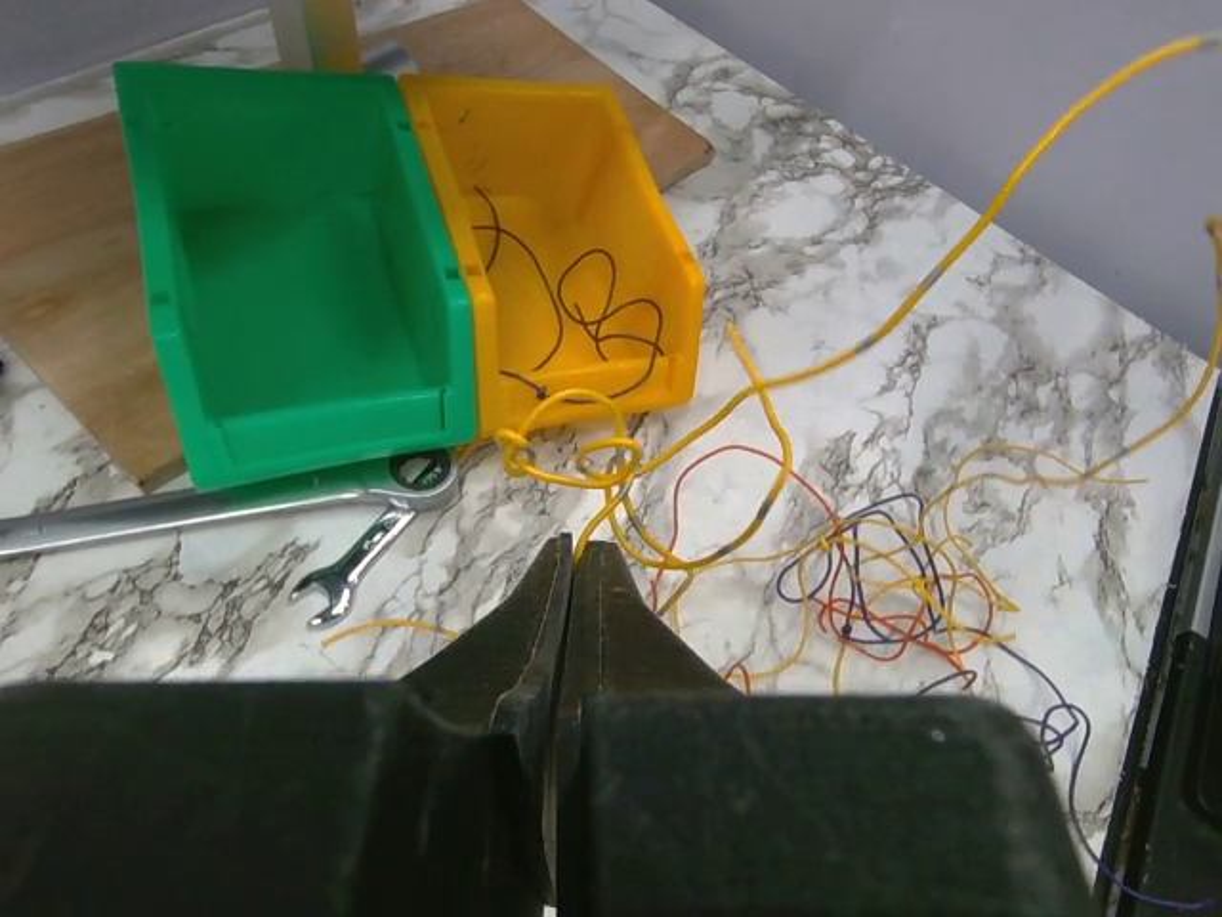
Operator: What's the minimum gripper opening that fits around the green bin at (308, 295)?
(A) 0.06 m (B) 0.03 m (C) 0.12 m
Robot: (C) 0.12 m
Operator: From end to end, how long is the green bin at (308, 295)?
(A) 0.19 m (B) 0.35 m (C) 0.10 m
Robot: (A) 0.19 m
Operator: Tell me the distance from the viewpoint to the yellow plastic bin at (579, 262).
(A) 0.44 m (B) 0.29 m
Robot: (A) 0.44 m
